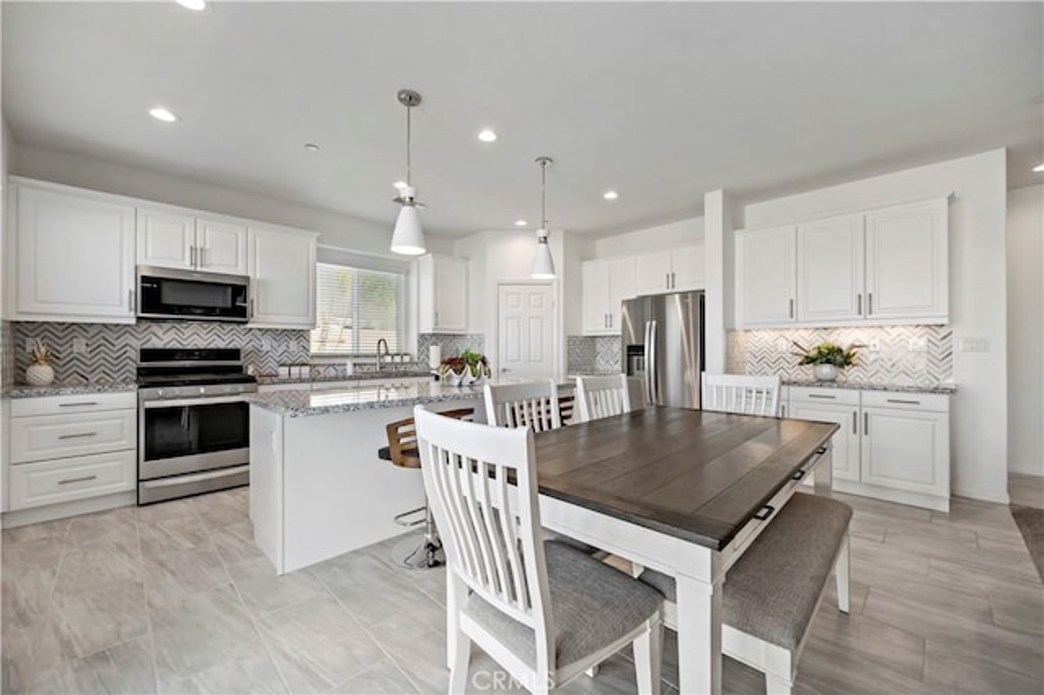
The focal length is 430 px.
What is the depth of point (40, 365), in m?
3.11
